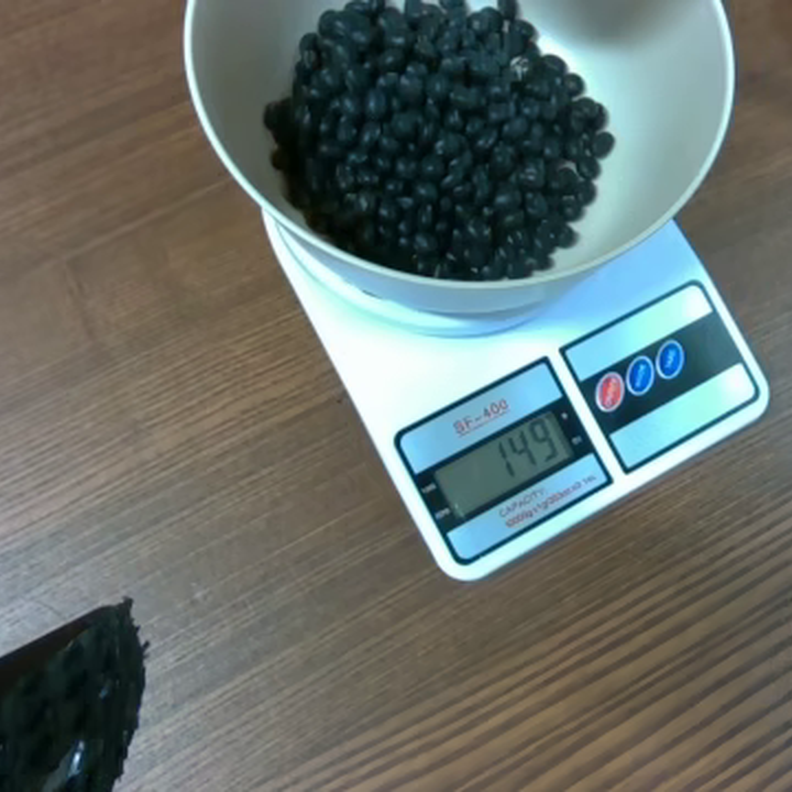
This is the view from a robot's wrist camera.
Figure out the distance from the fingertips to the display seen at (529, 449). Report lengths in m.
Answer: roughly 0.179m
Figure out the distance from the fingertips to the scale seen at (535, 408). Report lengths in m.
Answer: roughly 0.184m
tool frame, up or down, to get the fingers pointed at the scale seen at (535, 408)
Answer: down
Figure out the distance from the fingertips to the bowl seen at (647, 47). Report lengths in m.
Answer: roughly 0.241m
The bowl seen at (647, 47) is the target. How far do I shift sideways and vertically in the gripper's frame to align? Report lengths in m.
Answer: 0.058m right, 0.073m up
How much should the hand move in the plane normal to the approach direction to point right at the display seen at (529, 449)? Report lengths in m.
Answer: 0.015m right, 0.066m down
